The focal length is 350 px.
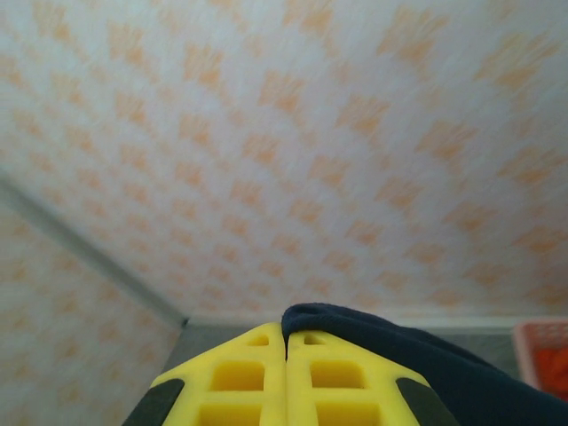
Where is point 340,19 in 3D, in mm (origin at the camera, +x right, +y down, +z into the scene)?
(48, -174, 316)

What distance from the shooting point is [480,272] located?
50.7cm

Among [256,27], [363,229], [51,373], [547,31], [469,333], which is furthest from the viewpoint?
[51,373]

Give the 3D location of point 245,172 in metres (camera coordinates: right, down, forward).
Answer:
(-0.060, -0.053, 0.496)

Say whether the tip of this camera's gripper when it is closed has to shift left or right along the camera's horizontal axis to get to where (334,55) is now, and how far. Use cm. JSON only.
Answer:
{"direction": "right", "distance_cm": 4.6}

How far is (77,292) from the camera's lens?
0.79 meters

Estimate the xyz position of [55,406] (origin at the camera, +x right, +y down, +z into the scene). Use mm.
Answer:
(-481, 408, 713)

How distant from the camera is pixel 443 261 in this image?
1.682 feet

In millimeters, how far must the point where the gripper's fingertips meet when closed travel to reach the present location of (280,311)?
714

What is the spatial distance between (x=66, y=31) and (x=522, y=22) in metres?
0.47

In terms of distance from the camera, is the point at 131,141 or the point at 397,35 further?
the point at 131,141

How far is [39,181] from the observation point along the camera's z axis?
2.212 feet

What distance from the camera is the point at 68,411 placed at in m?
0.73

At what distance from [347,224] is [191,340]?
590 millimetres

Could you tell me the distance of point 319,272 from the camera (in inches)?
24.63

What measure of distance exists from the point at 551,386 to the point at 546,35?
410 mm

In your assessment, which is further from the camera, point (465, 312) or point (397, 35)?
point (465, 312)

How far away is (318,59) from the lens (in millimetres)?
348

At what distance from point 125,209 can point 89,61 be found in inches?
11.84

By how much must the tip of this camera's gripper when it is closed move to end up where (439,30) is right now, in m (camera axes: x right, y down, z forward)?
(0.132, -0.192, 0.207)

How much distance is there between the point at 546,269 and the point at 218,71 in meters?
0.49

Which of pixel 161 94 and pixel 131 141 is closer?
pixel 161 94

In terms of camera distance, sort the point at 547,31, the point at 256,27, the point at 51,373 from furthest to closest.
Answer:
the point at 51,373, the point at 256,27, the point at 547,31

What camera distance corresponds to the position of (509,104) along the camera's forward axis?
1.073 ft

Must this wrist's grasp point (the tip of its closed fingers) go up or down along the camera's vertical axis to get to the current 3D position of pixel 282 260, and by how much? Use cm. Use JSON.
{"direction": "down", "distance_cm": 5.7}

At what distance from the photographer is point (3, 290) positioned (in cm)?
67.5

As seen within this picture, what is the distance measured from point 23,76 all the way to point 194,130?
25.6 centimetres
